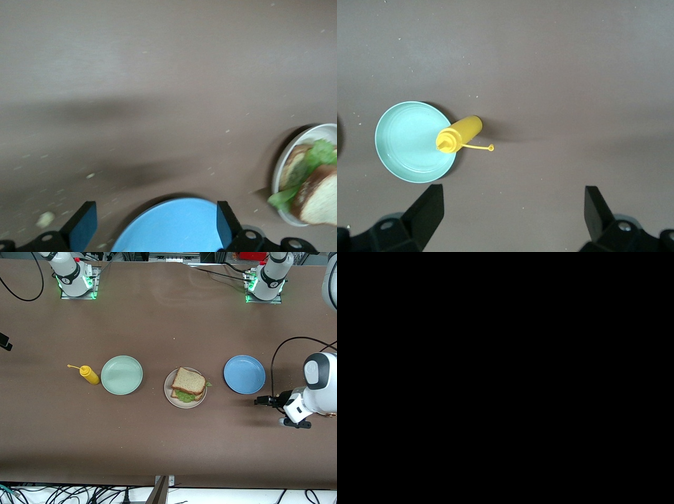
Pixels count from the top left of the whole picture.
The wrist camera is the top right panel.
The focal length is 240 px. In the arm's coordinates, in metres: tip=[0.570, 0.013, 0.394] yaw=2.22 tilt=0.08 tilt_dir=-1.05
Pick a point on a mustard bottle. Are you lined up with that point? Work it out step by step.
Mustard bottle: pixel (457, 134)
Going straight down, the gripper lands at: (539, 111)
Error right in the picture ≈ -0.142 m
Error up in the picture ≈ -0.023 m
Picture right, in the arm's axes = (cos(yaw), sin(yaw)) = (cos(2.22), sin(2.22)) = (-0.605, 0.797)
Picture up, in the arm's axes = (-sin(yaw), cos(yaw)) = (-0.797, -0.605)
Move = error right × picture right + error up × picture up = -0.142 × (-0.605, 0.797) + (-0.023) × (-0.797, -0.605) = (0.104, -0.099) m
Goal = tip + move = (0.570, 0.013) + (0.104, -0.099) = (0.674, -0.086) m
Length of the move = √(0.104² + (-0.099)²) = 0.144 m
Lined up (within 0.02 m)? 0.144 ≥ 0.02, so no
